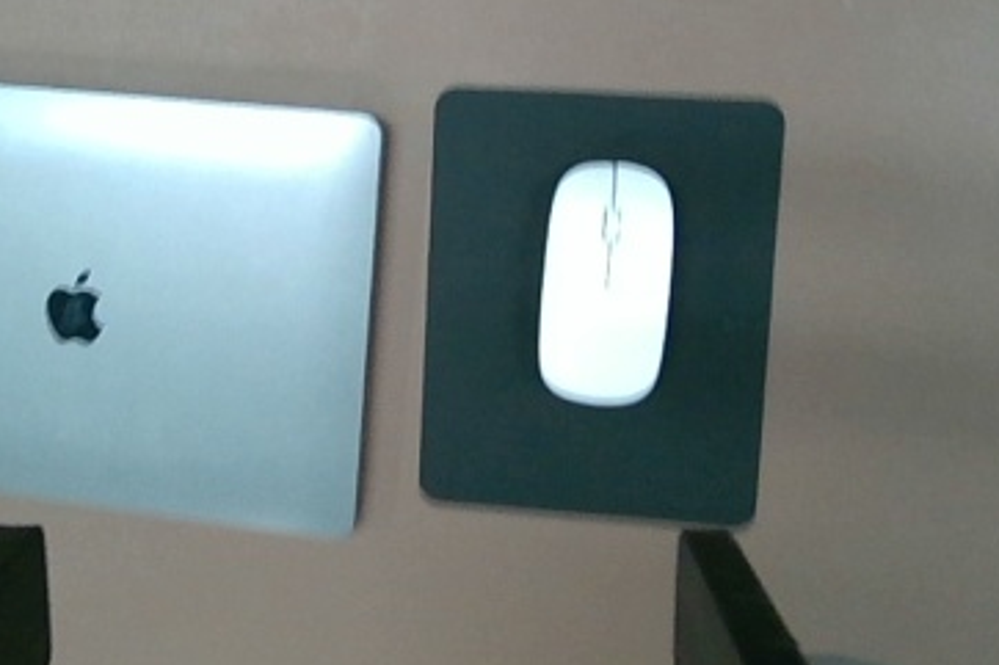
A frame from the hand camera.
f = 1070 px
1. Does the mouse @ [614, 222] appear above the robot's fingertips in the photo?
Yes.
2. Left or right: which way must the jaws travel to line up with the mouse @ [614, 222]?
Right.
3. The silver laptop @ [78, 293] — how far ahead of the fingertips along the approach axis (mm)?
378 mm.
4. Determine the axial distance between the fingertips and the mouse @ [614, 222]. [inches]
13.3 in.
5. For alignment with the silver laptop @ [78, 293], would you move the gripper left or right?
Left.
